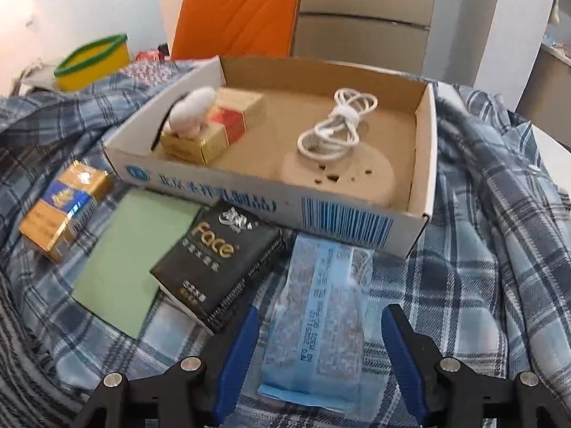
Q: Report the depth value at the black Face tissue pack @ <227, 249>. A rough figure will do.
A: roughly 14 centimeters
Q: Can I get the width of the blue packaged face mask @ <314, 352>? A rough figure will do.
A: roughly 4 centimeters
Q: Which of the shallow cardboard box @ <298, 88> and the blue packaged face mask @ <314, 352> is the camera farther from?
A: the shallow cardboard box
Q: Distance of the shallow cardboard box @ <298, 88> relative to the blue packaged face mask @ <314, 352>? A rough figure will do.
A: roughly 27 centimeters
